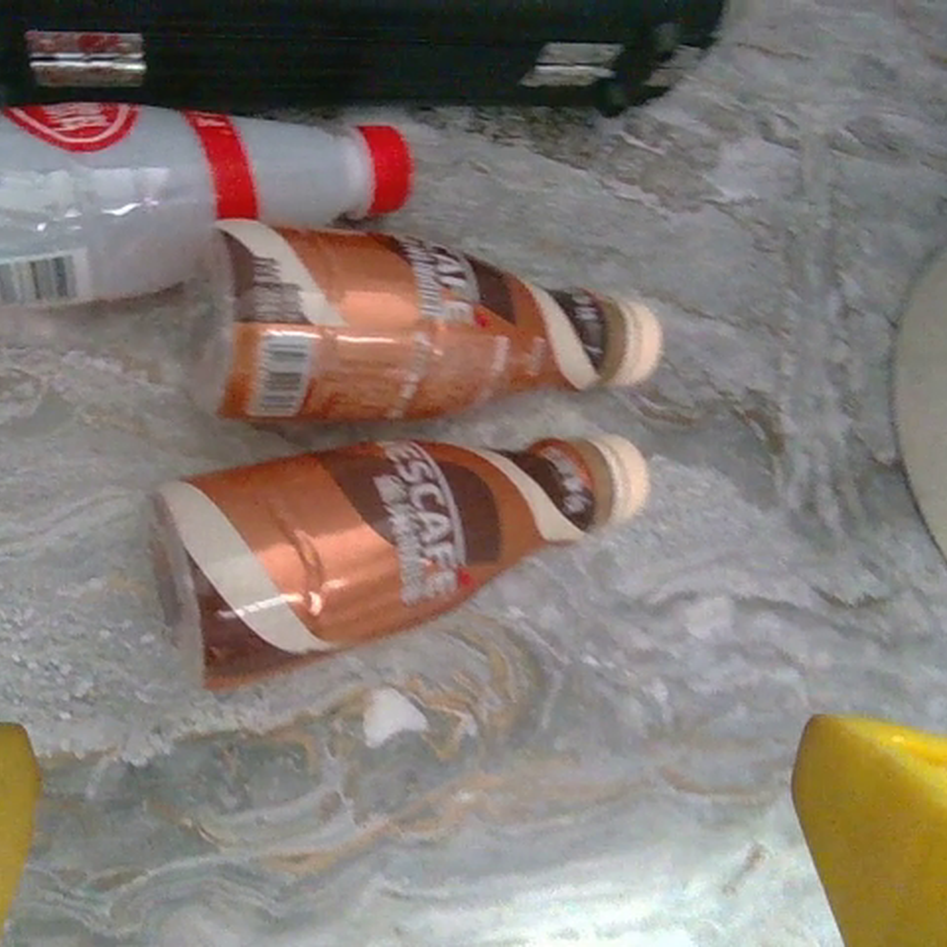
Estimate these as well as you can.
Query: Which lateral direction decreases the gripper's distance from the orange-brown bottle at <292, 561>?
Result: left
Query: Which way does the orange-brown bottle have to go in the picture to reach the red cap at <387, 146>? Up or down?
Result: up
